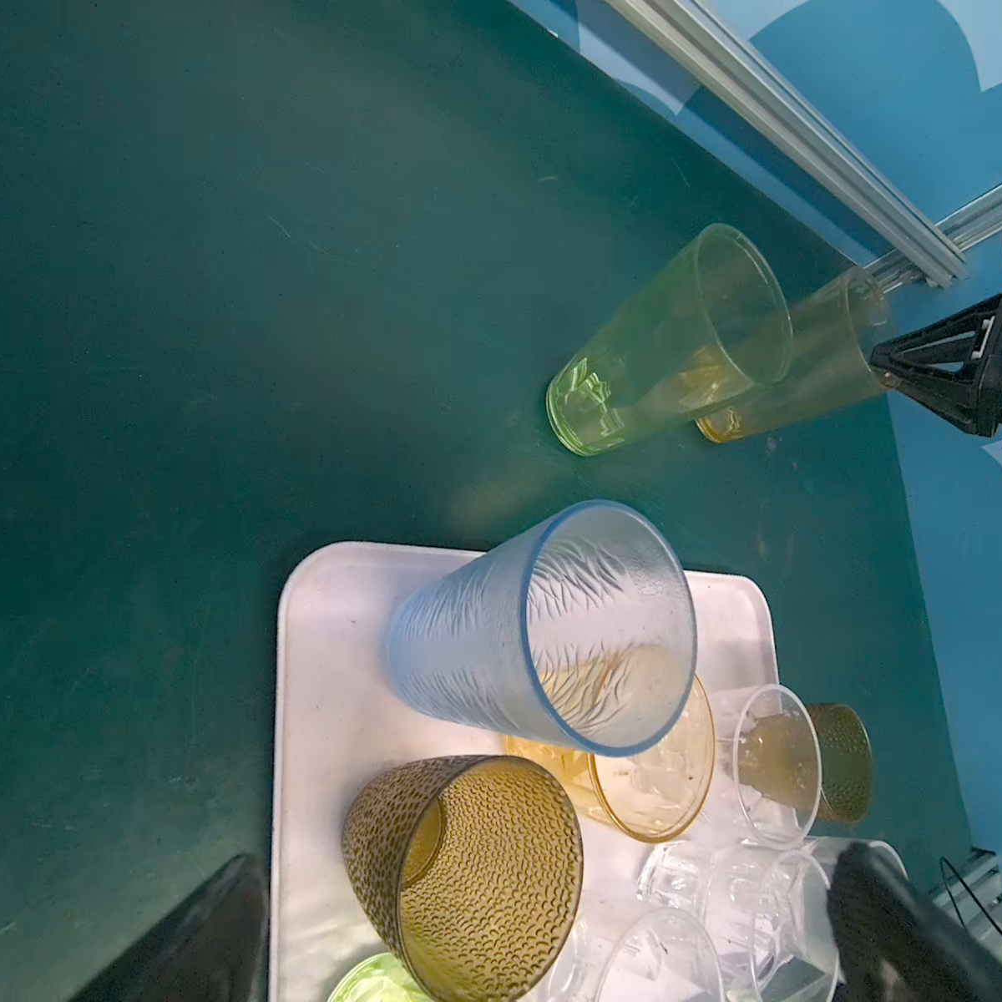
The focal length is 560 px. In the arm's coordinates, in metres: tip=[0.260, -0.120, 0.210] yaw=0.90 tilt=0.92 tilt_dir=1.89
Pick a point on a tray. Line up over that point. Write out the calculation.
Tray: pixel (349, 732)
Spot straight below the gripper: (281, 781)
Gap right in the image ~ 0.029 m
Gap up in the image ~ 0.018 m
Image right, in the arm's axes = (cos(yaw), sin(yaw)) = (cos(0.90), sin(0.90)) = (0.622, 0.783)
Image up, in the arm's axes = (-sin(yaw), cos(yaw)) = (-0.783, 0.622)
Move = gap right * image right + gap up * image up = 0.029 * (0.622, 0.783) + 0.018 * (-0.783, 0.622) = (0.004, 0.034) m
Target = tip + move = (0.260, -0.120) + (0.004, 0.034) = (0.264, -0.086) m
Length of the move = sqrt(0.004**2 + 0.034**2) = 0.034 m
Lined up to begin with (within 0.02 m)? 0.034 >= 0.02, so no
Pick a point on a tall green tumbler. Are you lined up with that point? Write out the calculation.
Tall green tumbler: pixel (694, 342)
Spot straight below the gripper: (281, 781)
Gap right in the image ~ 0.143 m
Gap up in the image ~ 0.190 m
Image right, in the arm's axes = (cos(yaw), sin(yaw)) = (cos(0.90), sin(0.90)) = (0.622, 0.783)
Image up, in the arm's axes = (-sin(yaw), cos(yaw)) = (-0.783, 0.622)
Move = gap right * image right + gap up * image up = 0.143 * (0.622, 0.783) + 0.190 * (-0.783, 0.622) = (-0.060, 0.230) m
Target = tip + move = (0.260, -0.120) + (-0.060, 0.230) = (0.200, 0.110) m
Length of the move = sqrt((-0.060)**2 + 0.230**2) = 0.238 m
Lined up (within 0.02 m)? 0.238 >= 0.02, so no
